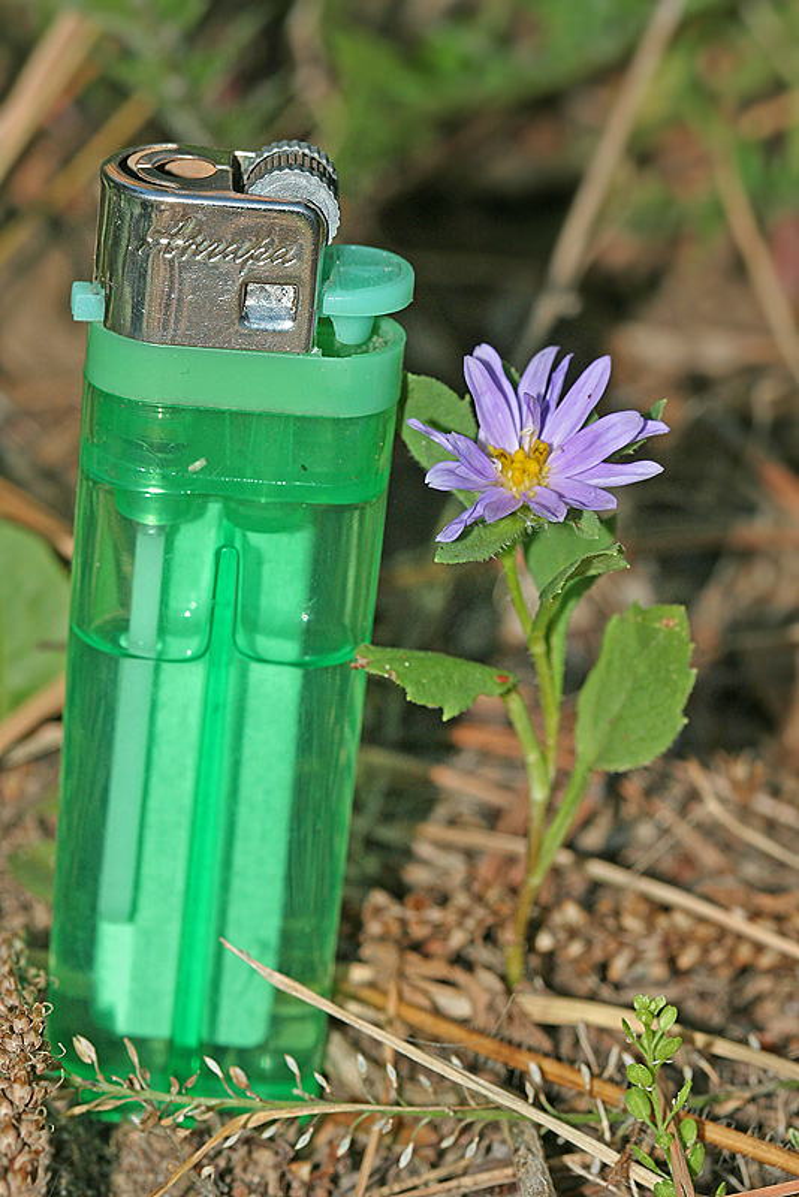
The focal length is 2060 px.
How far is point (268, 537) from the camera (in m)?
0.168
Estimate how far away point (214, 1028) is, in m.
0.180
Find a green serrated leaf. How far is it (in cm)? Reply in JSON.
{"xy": [635, 690], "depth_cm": 18.1}
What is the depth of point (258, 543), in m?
0.168
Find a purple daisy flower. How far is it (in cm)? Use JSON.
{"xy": [537, 443], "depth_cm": 16.8}
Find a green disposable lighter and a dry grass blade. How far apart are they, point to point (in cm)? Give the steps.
Green disposable lighter: at (216, 606), depth ≈ 17.1 cm
Dry grass blade: at (443, 1067), depth ≈ 17.4 cm
Offset in the image plane ≈ 4.3 cm
Depth offset = 17.4 - 17.1 = 0.3 cm
Distance = √(offset in the image plane² + depth offset²) = √(4.3² + 0.3²) = 4.3 cm
